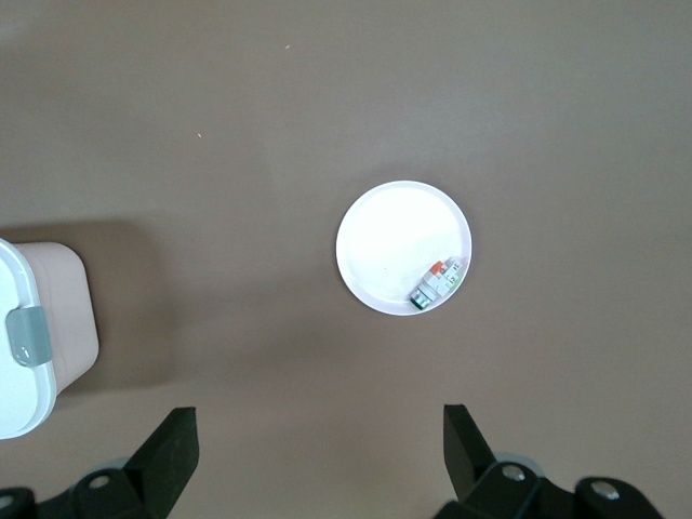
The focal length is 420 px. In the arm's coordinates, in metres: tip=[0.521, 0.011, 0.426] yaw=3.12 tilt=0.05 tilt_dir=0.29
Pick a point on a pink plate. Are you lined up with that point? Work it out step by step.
Pink plate: at (385, 233)
Going straight down, the gripper lands at: (351, 263)
Error right in the image ≈ 0.047 m
Error up in the image ≈ 0.043 m
Image right, in the arm's axes = (cos(yaw), sin(yaw)) = (cos(3.12), sin(3.12)) = (-1.000, 0.022)
Image up, in the arm's axes = (-sin(yaw), cos(yaw)) = (-0.022, -1.000)
Move = error right · image right + error up · image up = 0.047 · (-1.000, 0.022) + 0.043 · (-0.022, -1.000) = (-0.048, -0.042) m
New position = tip + move = (0.521, 0.011) + (-0.048, -0.042) = (0.473, -0.031) m
Distance to move = √((-0.048)² + (-0.042)²) = 0.064 m
Lined up (within 0.02 m)? 0.064 ≥ 0.02, so no
